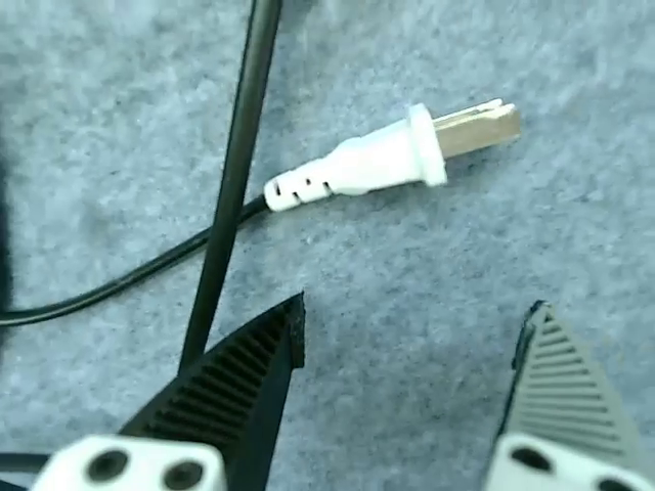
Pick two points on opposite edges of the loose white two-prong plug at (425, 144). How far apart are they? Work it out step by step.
True size ≈ 4.4 cm
Opposite edges: (301, 165), (520, 129)
Size in the image = √((520 - 301)² + (165 - 129)²) = 222 px
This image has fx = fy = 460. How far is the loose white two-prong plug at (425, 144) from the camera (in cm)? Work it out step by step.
Distance = focal length × true size / size in the image = 460 × 4.4 / 222 = 9.1 cm
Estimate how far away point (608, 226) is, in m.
0.120
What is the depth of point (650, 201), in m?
0.117
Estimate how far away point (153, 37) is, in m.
0.096
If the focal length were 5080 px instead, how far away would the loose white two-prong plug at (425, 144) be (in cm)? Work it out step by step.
Distance = focal length × true size / size in the image = 5080 × 4.4 / 222 = 100.7 cm
